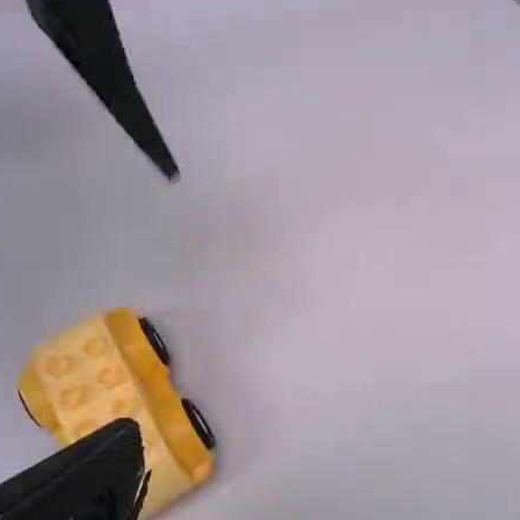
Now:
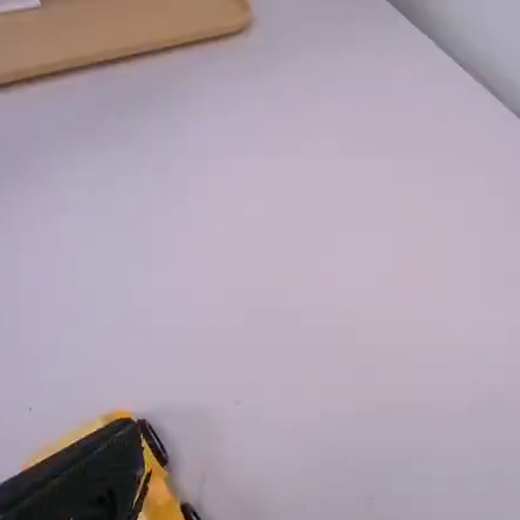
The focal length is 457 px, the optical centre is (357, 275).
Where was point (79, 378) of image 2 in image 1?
[81, 277]
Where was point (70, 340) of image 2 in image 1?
[71, 240]
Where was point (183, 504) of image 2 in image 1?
[185, 399]
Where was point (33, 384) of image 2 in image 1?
[35, 281]
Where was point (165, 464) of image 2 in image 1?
[167, 362]
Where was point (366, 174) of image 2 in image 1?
[379, 84]
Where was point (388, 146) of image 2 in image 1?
[404, 56]
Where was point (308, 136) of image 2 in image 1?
[318, 43]
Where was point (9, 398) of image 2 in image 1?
[13, 293]
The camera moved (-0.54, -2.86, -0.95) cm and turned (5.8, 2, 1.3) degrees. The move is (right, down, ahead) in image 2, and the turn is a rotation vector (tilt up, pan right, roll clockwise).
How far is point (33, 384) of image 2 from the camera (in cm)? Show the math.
Same point in image 1: (35, 281)
Lens distortion: too large to triangulate
Depth by eye: about 24.9 cm
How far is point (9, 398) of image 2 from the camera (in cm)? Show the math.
Same point in image 1: (13, 293)
Lens distortion: too large to triangulate
Depth by eye: about 24.3 cm
